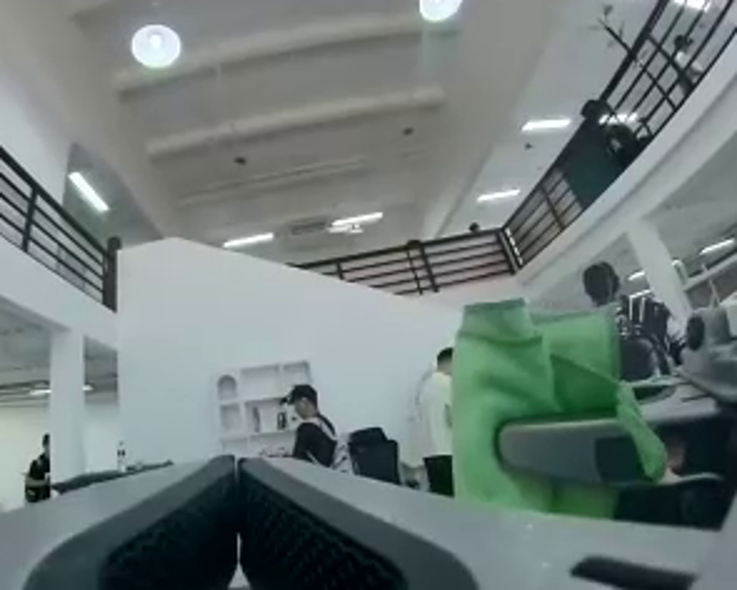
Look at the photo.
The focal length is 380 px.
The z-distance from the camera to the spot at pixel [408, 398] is 3.78 m.
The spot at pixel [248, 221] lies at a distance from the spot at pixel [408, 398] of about 5.56 m.
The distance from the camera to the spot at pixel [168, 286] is 3.63 m.
